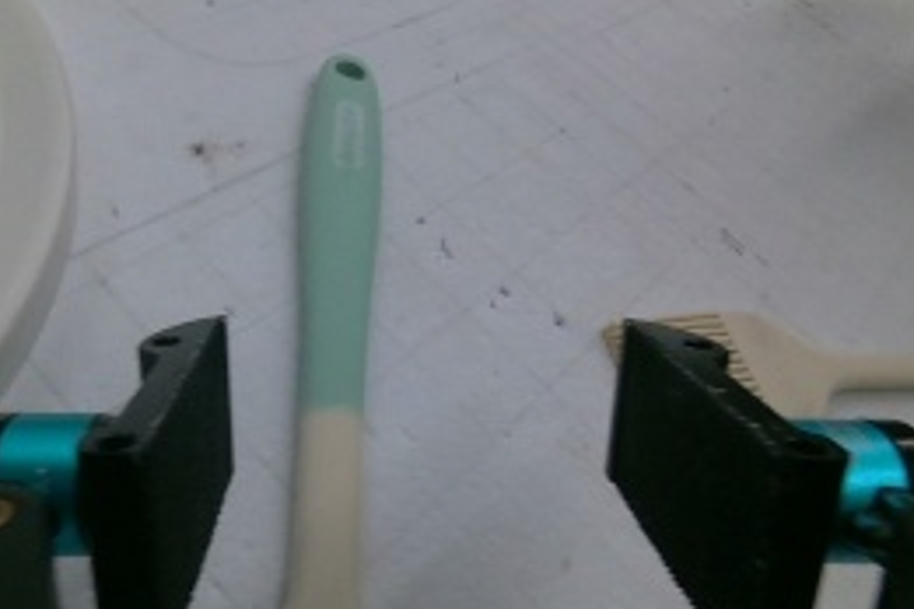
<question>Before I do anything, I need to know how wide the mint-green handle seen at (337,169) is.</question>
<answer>Close to 0.6 inches.</answer>
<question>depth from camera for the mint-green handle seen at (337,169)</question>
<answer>It's 6.8 inches away.</answer>
